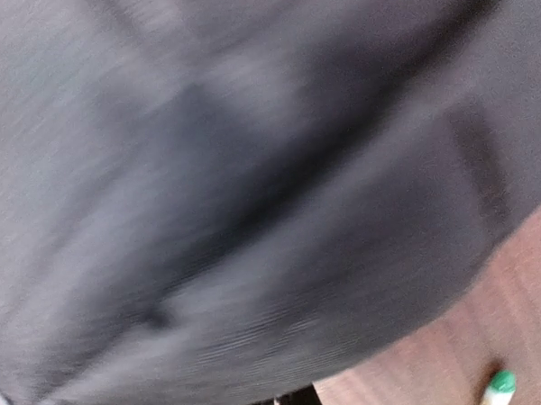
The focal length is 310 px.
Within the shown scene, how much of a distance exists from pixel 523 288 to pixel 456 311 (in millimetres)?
31

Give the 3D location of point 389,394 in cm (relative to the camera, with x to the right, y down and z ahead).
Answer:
(5.1, 8.3, 10.7)

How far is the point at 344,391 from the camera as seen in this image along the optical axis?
4.46 inches

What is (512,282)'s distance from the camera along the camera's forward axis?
9.1 cm

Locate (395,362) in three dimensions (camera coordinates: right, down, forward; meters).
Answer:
(0.051, 0.066, 0.106)

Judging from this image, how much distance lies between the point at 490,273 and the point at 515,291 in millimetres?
15

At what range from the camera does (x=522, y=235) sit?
0.089 metres

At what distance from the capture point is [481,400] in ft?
0.310

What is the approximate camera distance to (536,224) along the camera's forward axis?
86mm

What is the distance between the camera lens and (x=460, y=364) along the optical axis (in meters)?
0.098

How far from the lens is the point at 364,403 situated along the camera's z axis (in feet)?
0.364

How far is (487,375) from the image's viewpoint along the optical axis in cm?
9.4

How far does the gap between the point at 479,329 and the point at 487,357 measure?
16 mm

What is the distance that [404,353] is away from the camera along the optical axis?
105 mm

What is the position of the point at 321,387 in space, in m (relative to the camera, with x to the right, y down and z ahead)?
(0.022, 0.081, 0.116)
